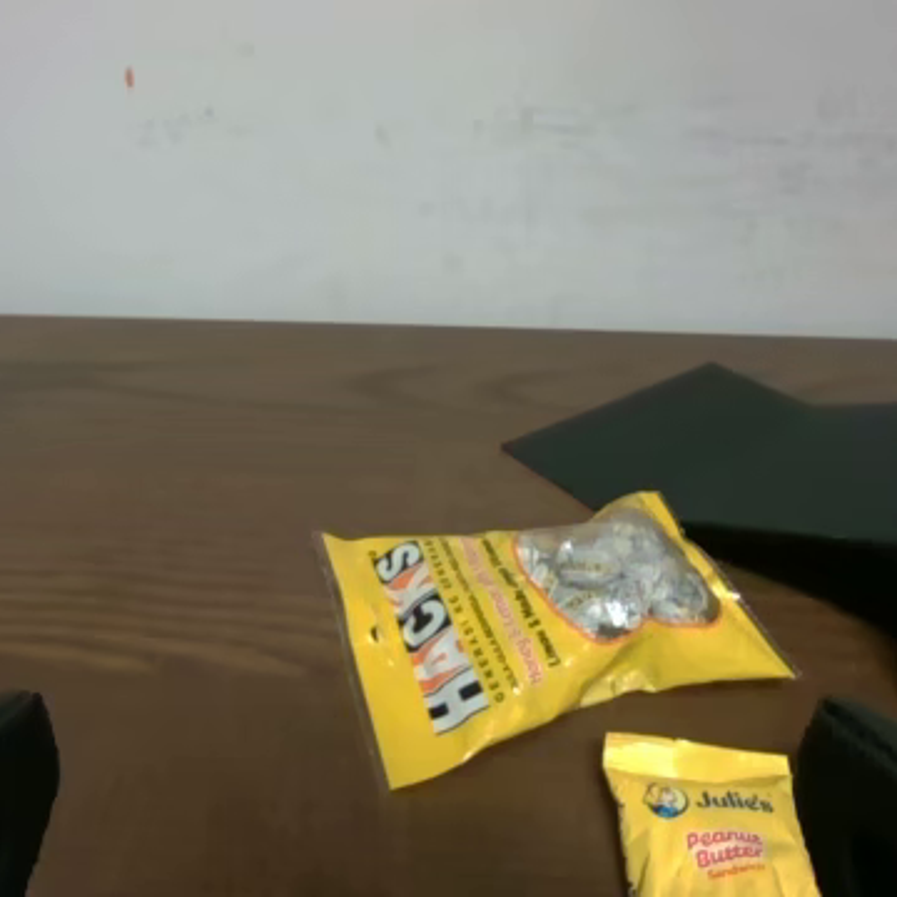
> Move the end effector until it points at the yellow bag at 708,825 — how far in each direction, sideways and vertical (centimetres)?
8.7cm right, 13.7cm down.
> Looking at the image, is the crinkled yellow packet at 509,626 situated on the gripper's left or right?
Right.
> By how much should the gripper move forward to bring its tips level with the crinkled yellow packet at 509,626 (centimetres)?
Around 17.0cm.
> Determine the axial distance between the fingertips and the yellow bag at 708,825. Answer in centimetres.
Around 9.7cm.
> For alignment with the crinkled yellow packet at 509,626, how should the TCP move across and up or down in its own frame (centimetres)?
3.3cm right, 11.9cm down.
